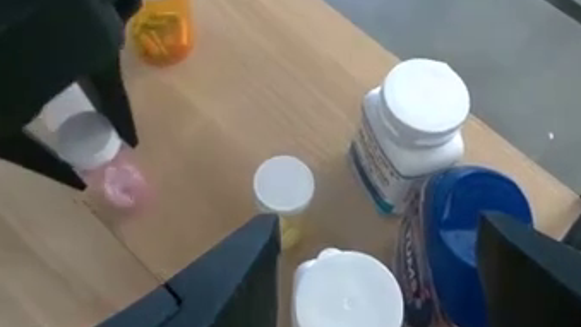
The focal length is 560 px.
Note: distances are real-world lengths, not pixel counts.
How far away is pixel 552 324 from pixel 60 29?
0.16 m

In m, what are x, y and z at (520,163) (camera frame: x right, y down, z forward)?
(0.137, 0.000, 0.319)

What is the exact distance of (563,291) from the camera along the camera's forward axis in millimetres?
73

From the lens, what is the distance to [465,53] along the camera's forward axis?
5.293ft

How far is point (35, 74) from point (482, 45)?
163.3 cm

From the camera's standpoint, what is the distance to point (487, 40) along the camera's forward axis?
1.64m

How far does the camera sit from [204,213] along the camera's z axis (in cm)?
30.0

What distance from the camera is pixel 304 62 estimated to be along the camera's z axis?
0.35 meters

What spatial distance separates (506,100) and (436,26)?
1.033 feet

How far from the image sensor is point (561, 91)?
1.57m

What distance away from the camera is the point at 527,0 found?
1.73 meters

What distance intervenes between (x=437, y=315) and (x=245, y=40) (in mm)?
214

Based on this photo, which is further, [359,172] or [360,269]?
[359,172]

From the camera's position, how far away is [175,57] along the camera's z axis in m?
0.34

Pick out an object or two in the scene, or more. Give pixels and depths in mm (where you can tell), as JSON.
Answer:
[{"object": "white-capped jar", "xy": [413, 130], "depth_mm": 232}, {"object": "blue-capped bottle", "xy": [465, 231]}, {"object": "white bottle", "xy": [347, 319], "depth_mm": 193}, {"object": "orange bottle", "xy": [161, 23], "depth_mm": 311}, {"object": "small yellow bottle", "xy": [283, 194], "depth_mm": 239}]

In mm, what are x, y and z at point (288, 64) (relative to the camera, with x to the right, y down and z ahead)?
(0, -63, 350)

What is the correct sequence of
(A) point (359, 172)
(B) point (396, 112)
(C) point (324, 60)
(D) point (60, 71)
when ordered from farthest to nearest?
(C) point (324, 60) → (A) point (359, 172) → (B) point (396, 112) → (D) point (60, 71)

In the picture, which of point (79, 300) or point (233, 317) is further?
point (79, 300)
